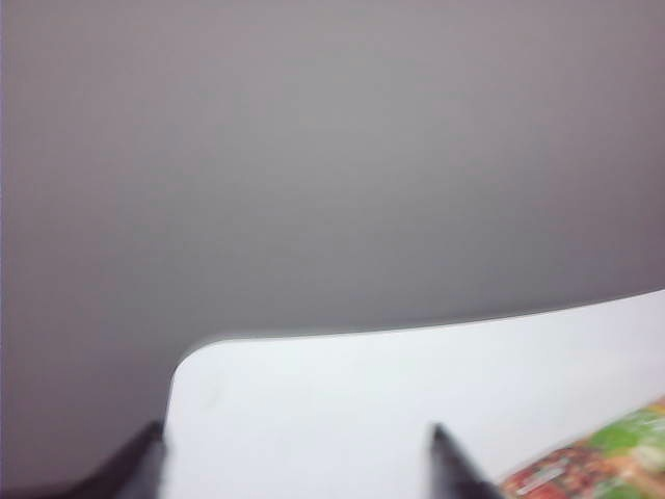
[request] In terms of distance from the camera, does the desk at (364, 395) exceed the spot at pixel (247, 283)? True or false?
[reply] false
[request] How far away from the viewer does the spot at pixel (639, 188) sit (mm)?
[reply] The spot at pixel (639, 188) sits about 906 millimetres away.
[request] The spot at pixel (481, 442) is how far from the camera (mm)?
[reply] Its depth is about 383 millimetres.
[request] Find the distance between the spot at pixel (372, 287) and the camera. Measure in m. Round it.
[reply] It's roughly 0.92 metres from the lens.
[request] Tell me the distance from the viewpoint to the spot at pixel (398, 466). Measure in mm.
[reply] That's 365 millimetres.
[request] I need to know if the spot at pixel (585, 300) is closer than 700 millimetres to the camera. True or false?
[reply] false
